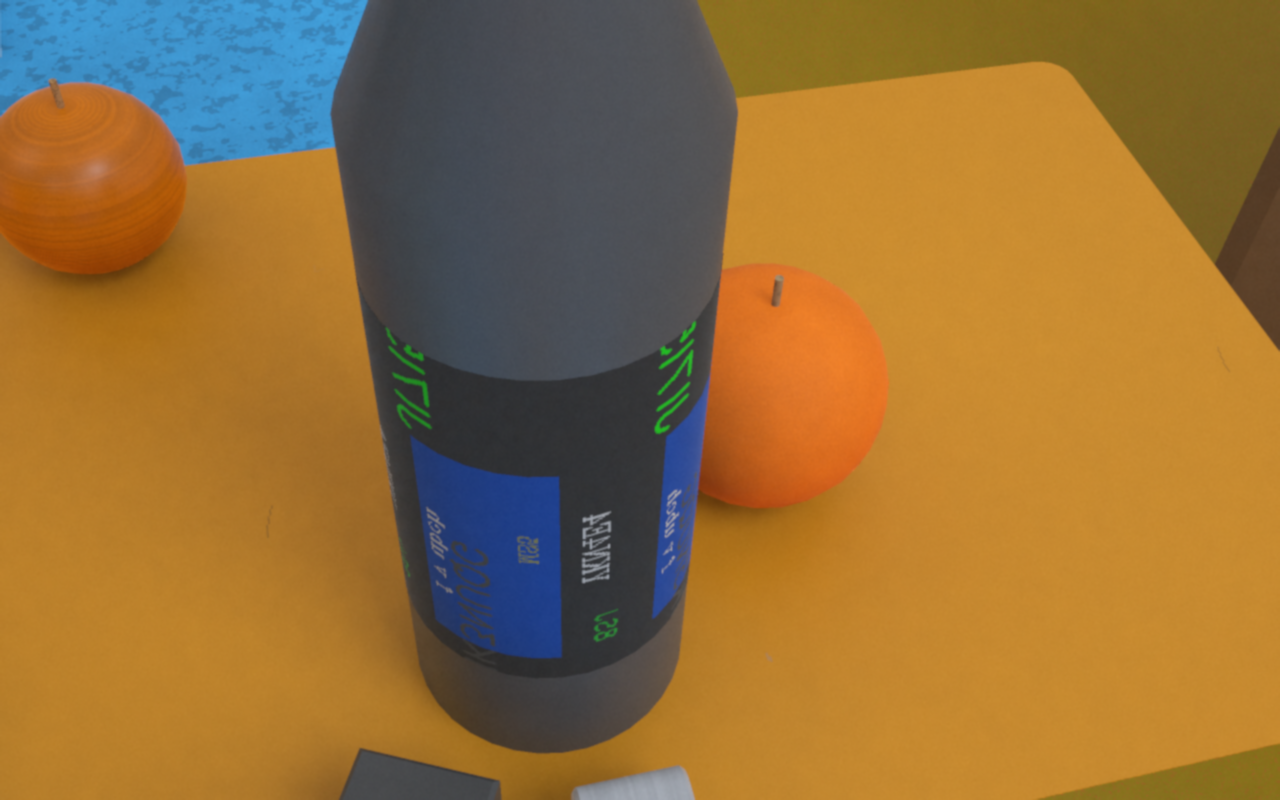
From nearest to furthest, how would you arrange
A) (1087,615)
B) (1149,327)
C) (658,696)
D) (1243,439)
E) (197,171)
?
1. (658,696)
2. (1087,615)
3. (1243,439)
4. (1149,327)
5. (197,171)

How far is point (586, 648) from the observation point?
0.337 meters

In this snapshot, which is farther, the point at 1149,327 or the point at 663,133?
the point at 1149,327

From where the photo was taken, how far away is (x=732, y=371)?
1.263 ft

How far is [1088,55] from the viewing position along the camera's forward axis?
2.232m

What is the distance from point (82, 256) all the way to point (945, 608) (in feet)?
0.989

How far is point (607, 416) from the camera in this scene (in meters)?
0.274

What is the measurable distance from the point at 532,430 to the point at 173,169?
0.256m

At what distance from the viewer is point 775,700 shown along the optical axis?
1.271 feet

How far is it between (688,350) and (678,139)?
5.3cm

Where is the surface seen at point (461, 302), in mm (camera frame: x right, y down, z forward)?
(-32, -18, 249)

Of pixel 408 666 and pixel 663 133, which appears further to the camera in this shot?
pixel 408 666

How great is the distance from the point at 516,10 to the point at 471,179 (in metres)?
0.029

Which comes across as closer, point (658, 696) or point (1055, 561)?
point (658, 696)

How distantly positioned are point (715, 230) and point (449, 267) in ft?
0.172

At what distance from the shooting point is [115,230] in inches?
18.03

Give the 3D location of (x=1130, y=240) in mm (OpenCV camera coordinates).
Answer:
(185, -60, 521)

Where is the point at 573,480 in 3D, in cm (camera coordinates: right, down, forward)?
(-1.4, 1.7, 28.6)

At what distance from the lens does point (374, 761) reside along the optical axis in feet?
1.092

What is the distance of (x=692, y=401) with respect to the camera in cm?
29.5

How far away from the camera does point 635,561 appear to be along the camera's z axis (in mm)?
319

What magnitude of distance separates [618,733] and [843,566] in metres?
0.088

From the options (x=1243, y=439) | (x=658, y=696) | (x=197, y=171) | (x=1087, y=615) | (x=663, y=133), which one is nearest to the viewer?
(x=663, y=133)
